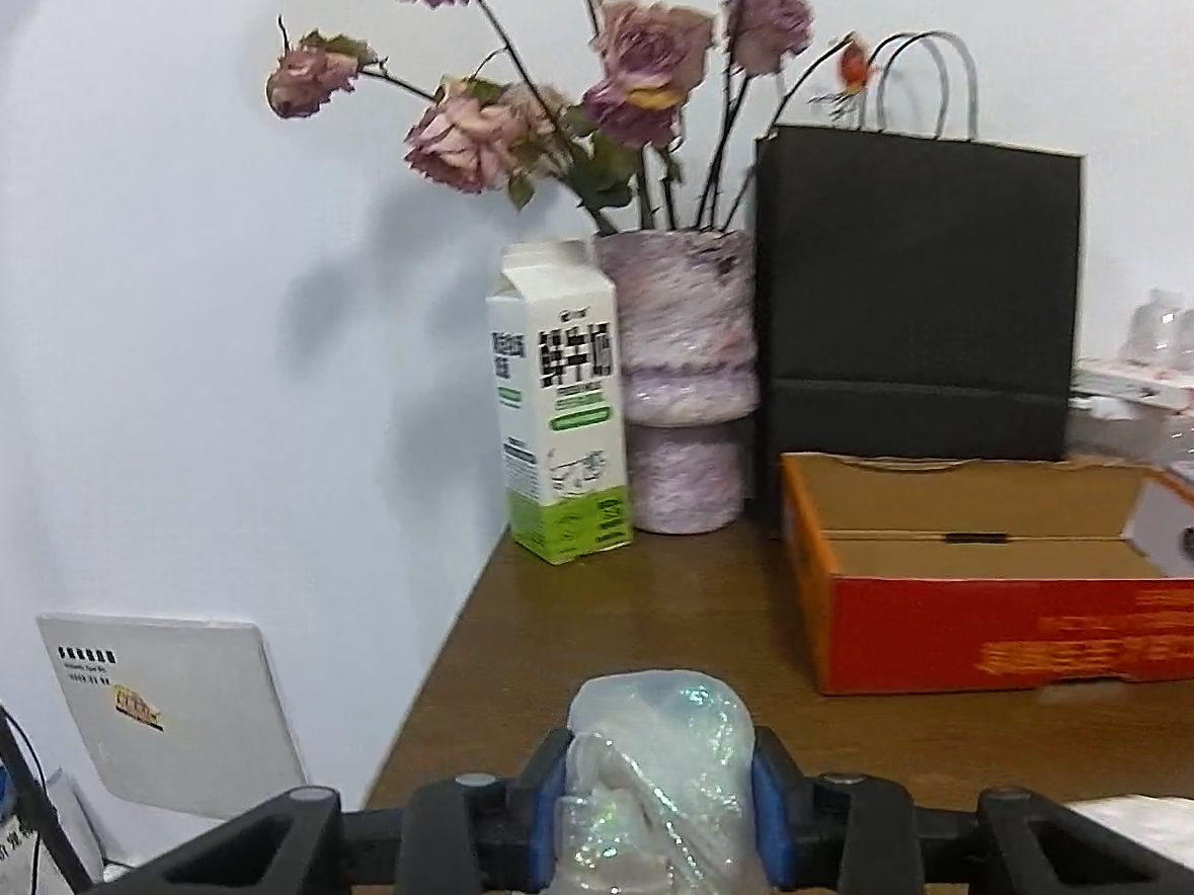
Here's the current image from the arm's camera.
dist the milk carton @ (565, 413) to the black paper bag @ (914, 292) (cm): 28
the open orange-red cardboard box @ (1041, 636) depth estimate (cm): 37
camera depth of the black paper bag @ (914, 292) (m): 0.53
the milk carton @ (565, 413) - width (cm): 9
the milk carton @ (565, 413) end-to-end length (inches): 9
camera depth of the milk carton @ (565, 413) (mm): 525
